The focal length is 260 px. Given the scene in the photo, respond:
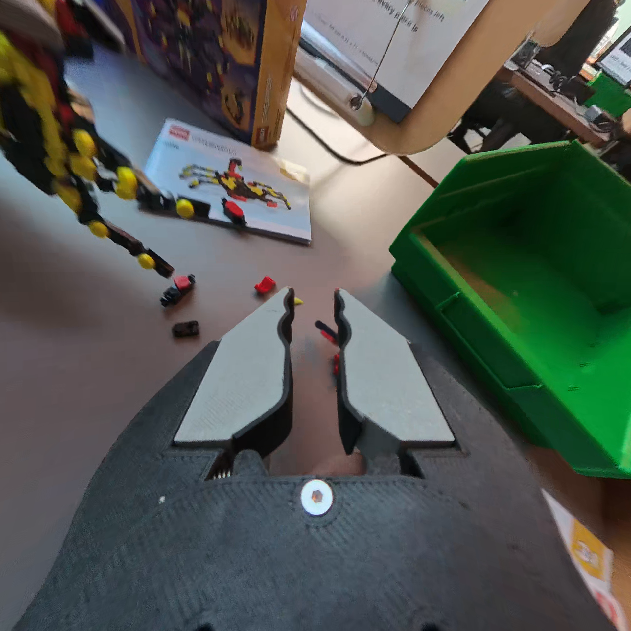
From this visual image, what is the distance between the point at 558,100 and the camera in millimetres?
1088

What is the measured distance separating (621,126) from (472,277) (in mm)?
1535

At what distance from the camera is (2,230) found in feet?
0.505

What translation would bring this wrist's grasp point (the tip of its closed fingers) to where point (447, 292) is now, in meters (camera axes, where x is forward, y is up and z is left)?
(0.042, 0.003, -0.098)

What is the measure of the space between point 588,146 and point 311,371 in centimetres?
211.1

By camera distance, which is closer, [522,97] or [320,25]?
[320,25]

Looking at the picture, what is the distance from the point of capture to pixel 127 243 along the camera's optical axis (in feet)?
0.439

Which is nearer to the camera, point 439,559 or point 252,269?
point 439,559

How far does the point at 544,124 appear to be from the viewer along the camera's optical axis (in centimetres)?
120.4

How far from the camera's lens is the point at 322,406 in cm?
16.8

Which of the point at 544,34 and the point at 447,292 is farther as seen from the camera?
the point at 544,34

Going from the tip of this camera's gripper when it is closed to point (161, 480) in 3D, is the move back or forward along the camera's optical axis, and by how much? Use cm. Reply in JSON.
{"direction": "back", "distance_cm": 9.7}

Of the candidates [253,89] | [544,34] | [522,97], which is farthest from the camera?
[522,97]

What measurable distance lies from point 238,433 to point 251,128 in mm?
274

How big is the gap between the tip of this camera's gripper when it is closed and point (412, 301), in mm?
124

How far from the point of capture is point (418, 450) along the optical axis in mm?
62

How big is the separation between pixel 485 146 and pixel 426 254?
1914 millimetres

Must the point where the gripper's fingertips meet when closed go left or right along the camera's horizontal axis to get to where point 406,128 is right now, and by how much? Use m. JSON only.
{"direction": "right", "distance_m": 0.082}

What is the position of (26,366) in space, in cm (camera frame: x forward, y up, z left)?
(12.9, -2.5, 14.1)

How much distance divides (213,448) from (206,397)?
0.051 feet

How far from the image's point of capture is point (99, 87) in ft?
0.764

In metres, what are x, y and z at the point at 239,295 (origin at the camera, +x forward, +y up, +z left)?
(0.186, 0.014, 0.053)

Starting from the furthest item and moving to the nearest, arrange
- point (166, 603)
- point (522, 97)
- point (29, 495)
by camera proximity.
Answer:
point (522, 97) → point (29, 495) → point (166, 603)

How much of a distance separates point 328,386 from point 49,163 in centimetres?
17.5

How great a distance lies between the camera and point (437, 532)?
45 mm

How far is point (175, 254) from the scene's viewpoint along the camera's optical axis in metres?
0.184

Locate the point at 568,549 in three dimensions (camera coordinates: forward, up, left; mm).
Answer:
(173, -153, -166)
